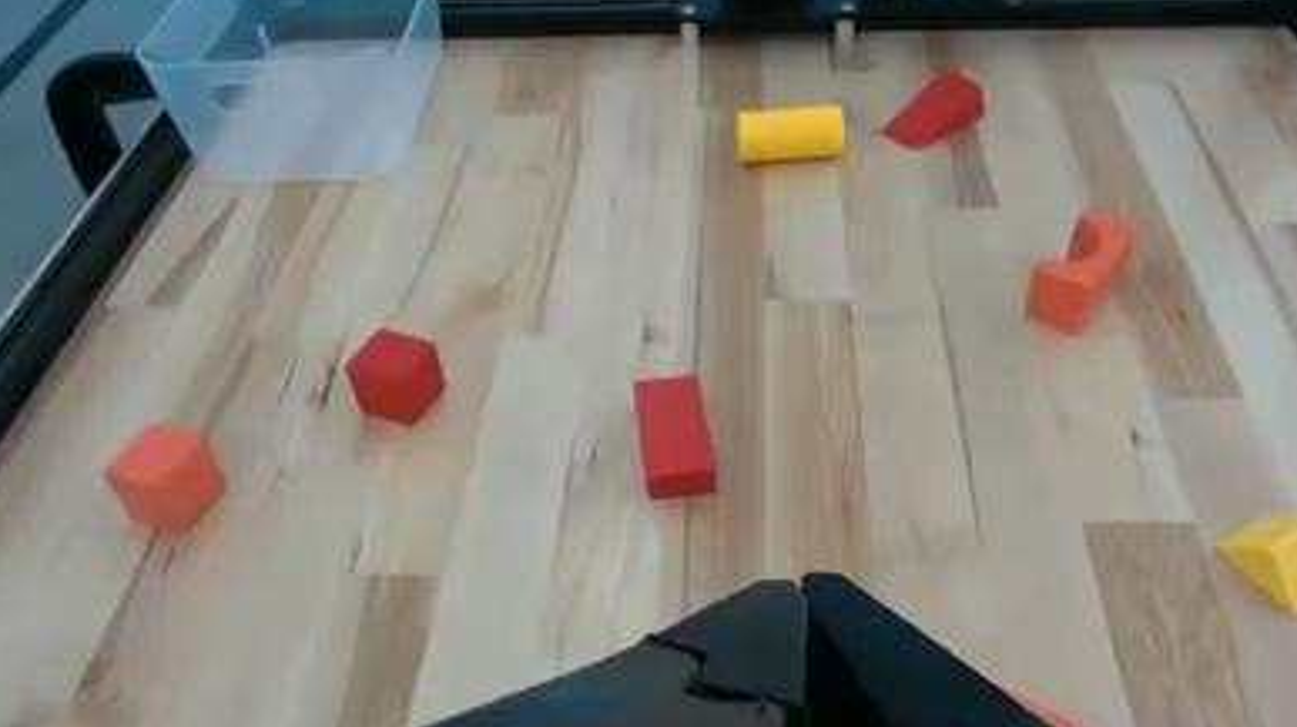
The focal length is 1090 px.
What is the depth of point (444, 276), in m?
0.582
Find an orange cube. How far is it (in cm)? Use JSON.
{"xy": [162, 474], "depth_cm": 44.7}
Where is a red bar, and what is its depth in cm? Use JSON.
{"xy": [668, 397], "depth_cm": 49.2}
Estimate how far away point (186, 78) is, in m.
0.600
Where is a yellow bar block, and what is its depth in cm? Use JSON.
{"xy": [795, 135], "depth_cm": 63.4}
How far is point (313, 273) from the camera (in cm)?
58.7
